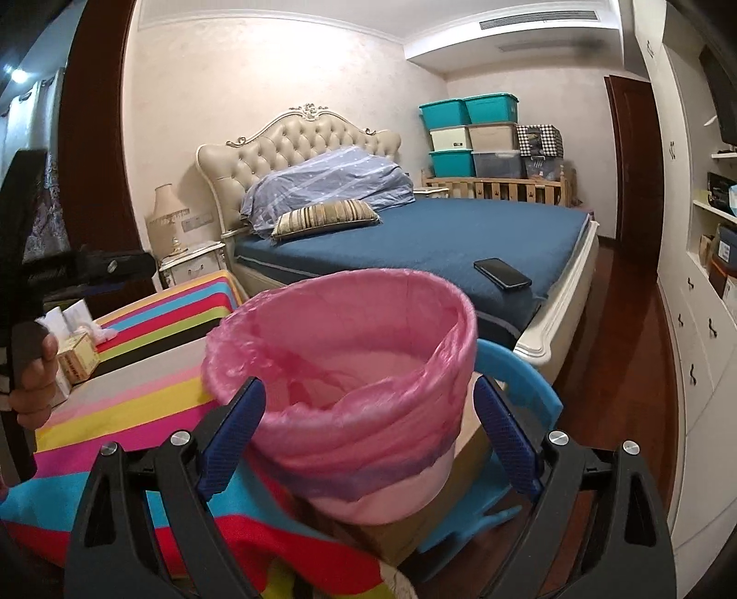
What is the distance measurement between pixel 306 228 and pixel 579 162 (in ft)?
10.954

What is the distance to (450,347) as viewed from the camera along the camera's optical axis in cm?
17.3

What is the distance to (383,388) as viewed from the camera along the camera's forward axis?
5.91 inches

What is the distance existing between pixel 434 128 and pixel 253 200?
2477mm

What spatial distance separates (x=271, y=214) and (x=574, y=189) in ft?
10.993

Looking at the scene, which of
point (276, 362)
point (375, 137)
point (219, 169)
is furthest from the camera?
point (375, 137)

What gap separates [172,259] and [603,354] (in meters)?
2.579

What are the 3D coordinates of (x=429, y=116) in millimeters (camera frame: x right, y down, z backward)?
(708, -2293, -2869)

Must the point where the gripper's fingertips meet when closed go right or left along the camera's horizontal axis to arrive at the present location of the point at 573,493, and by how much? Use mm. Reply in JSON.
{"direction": "right", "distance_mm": 49}

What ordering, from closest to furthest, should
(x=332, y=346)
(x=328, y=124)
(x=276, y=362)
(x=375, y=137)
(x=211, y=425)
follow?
(x=211, y=425) < (x=276, y=362) < (x=332, y=346) < (x=328, y=124) < (x=375, y=137)

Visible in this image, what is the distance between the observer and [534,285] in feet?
1.954

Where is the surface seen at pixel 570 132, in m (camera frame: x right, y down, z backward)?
(2.422, -2.104, -2.333)

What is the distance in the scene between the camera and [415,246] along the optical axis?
95.1 cm

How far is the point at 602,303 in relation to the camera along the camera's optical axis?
59.93 inches

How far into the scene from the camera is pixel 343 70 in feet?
7.181

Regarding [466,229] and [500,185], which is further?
[500,185]

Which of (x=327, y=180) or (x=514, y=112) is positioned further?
(x=514, y=112)

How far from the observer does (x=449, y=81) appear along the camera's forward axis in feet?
10.477

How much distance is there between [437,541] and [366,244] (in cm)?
96.2

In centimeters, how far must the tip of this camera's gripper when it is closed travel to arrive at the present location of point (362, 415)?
2.2

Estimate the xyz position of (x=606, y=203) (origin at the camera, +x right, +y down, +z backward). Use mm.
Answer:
(2819, -1212, -2374)

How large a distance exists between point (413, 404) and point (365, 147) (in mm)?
2808

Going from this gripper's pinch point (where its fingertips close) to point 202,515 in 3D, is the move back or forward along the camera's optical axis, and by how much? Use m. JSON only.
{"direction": "back", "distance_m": 0.087}

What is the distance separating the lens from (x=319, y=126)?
210.2cm

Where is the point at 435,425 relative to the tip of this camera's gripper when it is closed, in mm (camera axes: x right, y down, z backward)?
(39, 40, -36)

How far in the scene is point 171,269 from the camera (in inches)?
55.55

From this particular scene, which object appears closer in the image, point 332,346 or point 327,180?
point 332,346
